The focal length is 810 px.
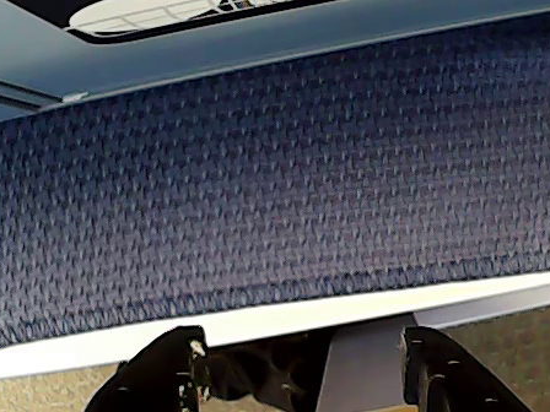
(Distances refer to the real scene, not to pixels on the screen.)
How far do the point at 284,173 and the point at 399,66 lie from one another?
64mm

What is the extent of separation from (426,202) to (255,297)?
81 millimetres

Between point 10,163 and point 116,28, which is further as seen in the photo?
point 10,163

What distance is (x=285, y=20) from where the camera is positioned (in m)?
0.269

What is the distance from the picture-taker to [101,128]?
1.089 feet

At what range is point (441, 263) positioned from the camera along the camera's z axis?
33.3 centimetres

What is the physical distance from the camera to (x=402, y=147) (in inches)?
12.82

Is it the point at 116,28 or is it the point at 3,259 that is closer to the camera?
the point at 116,28

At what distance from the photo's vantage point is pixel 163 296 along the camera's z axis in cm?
34.1

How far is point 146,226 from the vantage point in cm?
33.6

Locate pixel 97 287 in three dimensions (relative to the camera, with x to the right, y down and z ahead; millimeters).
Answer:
(-75, 34, 341)

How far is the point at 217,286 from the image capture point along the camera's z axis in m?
0.339

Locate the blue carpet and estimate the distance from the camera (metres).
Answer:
(278, 198), 0.332 metres

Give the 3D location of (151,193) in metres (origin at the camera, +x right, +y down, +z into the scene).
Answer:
(-0.051, -0.005, 0.334)

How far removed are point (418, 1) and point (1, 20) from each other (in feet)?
0.450

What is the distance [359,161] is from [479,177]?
5.0 cm

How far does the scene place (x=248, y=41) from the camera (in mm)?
287
